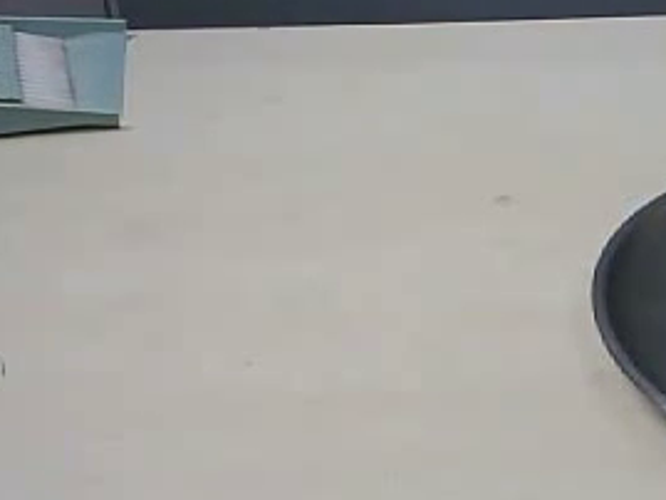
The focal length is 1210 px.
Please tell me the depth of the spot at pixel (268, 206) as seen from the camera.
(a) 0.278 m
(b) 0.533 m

(b)

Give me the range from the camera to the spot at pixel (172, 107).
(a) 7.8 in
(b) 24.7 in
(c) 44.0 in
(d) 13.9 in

(b)

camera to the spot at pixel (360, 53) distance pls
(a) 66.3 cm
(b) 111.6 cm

(a)

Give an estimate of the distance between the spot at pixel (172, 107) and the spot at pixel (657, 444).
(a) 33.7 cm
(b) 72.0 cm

(a)

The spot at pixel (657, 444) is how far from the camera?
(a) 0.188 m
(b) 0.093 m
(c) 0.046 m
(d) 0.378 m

(d)

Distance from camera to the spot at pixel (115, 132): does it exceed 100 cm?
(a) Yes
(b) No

(b)

